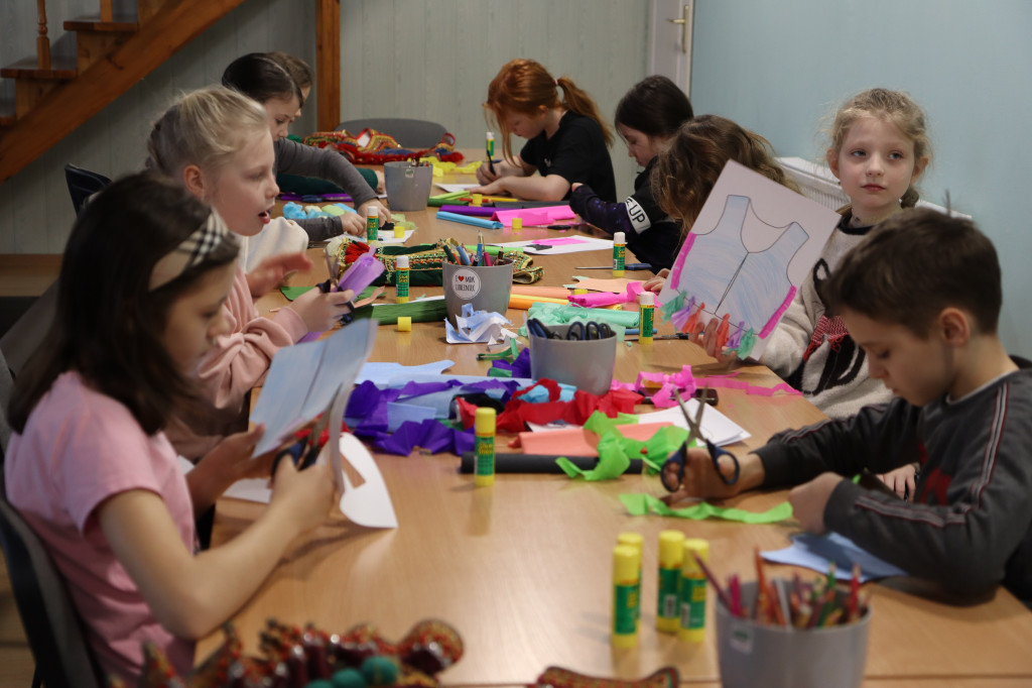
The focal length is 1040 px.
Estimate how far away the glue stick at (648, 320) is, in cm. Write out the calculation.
Opposite edges: (647, 290), (646, 344)
Actual size ≈ 10.2 cm
Apparent size = √((647 − 646)² + (344 − 290)²) = 54 px
Depth = focal length × actual size ÷ apparent size = 1040 × 10.2 ÷ 54 = 196.4 cm
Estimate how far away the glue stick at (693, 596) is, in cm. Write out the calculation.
Opposite edges: (696, 538), (691, 641)
Actual size ≈ 9.6 cm
Apparent size = √((696 − 691)² + (641 − 538)²) = 103 px
Depth = focal length × actual size ÷ apparent size = 1040 × 9.6 ÷ 103 = 96.9 cm
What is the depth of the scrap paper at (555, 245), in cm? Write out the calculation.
Opposite edges: (509, 251), (611, 240)
Actual size ≈ 28.4 cm
Apparent size = √((611 − 509)² + (251 − 240)²) = 103 px
Depth = focal length × actual size ÷ apparent size = 1040 × 28.4 ÷ 103 = 286.8 cm
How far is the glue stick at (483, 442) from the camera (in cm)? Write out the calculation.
Opposite edges: (485, 407), (483, 486)
Actual size ≈ 9.9 cm
Apparent size = √((485 − 483)² + (486 − 407)²) = 79 px
Depth = focal length × actual size ÷ apparent size = 1040 × 9.9 ÷ 79 = 130.3 cm
